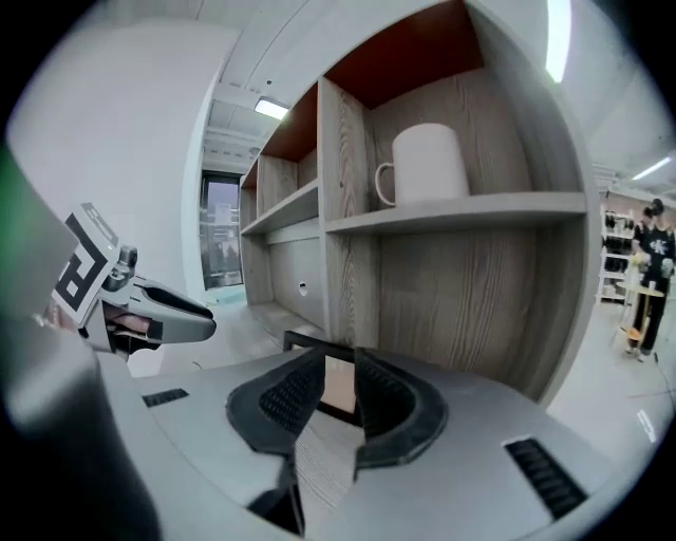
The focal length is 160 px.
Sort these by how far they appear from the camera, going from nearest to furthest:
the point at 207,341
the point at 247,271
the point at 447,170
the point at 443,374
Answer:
the point at 443,374 < the point at 447,170 < the point at 207,341 < the point at 247,271

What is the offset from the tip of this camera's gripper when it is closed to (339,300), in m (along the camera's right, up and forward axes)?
(0.006, 0.007, 0.123)

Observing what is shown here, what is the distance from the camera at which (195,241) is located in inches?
92.64

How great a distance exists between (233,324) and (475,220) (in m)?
0.666

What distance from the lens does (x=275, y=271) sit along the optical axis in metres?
0.700

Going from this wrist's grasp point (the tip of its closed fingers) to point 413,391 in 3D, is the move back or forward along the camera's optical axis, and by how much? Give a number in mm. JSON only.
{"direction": "back", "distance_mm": 51}

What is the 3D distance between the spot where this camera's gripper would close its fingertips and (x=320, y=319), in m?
0.392

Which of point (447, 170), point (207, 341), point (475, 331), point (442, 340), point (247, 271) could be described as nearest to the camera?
point (447, 170)

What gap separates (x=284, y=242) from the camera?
591 mm

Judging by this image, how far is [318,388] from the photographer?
0.097 m

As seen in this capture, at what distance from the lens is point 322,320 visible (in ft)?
1.545

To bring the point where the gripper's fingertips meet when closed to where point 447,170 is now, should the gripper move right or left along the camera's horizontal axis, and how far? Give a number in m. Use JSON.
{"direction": "right", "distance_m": 0.110}

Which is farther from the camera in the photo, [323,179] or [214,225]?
[214,225]

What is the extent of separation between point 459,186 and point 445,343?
0.235 metres

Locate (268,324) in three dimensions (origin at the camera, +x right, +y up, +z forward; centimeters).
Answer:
(-24.4, -19.0, 50.0)

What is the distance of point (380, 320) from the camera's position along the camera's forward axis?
316 mm

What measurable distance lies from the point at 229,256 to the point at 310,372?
3.712 m

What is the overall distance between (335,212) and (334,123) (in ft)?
0.493

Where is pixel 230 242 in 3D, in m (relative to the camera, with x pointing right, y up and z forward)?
(-2.305, 0.562, 2.947)

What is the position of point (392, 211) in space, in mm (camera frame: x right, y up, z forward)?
(47, 52, 136)

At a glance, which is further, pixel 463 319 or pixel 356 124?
pixel 356 124

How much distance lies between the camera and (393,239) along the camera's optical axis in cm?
27.5

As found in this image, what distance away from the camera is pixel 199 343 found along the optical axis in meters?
0.344

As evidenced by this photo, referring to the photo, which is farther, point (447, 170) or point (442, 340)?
point (442, 340)

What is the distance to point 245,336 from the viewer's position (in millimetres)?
417

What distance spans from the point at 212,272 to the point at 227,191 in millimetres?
1697

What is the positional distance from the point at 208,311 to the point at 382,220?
23.4 cm
